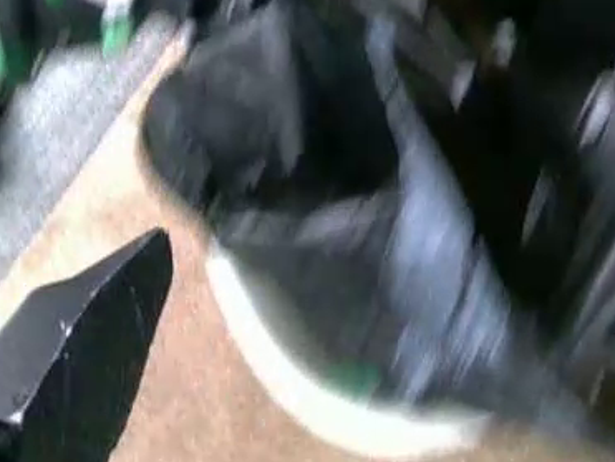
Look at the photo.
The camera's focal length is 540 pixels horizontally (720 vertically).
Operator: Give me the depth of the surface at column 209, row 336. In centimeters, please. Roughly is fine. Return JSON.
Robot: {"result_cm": 68}
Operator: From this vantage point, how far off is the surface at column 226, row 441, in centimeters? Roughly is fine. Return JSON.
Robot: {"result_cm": 62}
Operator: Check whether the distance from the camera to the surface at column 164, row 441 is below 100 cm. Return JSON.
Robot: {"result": true}
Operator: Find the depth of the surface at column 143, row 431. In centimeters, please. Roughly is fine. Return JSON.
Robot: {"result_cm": 67}
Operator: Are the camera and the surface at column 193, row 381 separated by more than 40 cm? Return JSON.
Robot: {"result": true}
